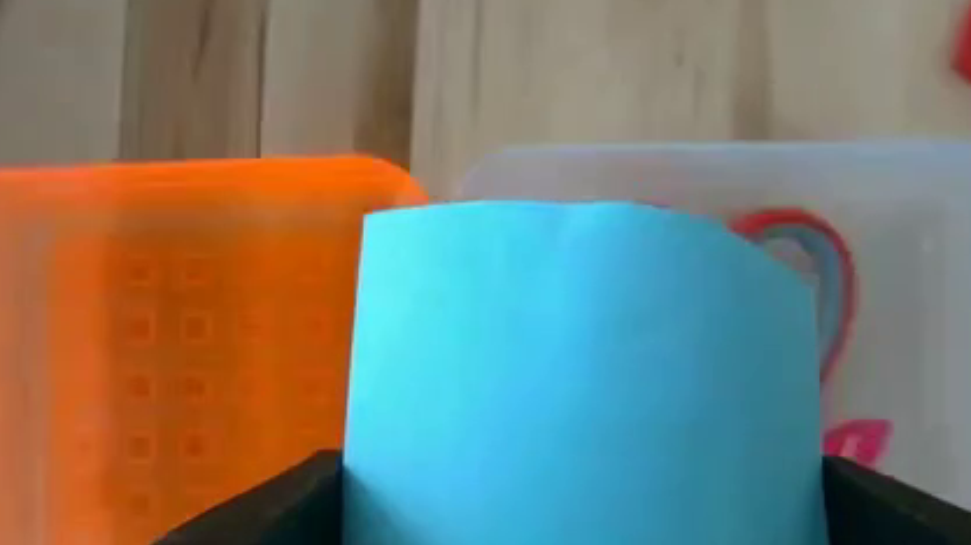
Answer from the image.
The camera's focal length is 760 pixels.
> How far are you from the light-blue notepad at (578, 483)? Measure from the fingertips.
approx. 27 mm
